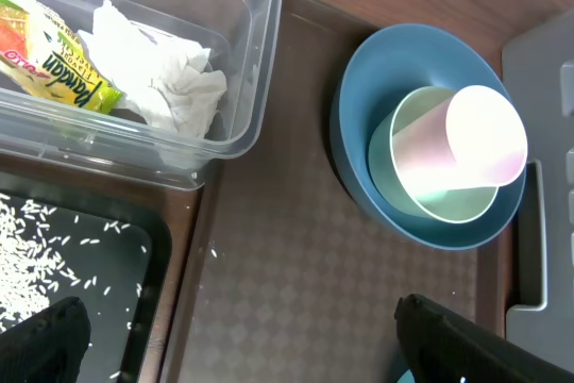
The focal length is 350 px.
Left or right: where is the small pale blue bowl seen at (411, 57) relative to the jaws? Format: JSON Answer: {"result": "right"}
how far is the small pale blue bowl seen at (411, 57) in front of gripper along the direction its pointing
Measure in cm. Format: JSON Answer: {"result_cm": 28.7}
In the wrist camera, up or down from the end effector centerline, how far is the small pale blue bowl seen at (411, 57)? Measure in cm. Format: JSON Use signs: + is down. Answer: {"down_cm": -4.3}
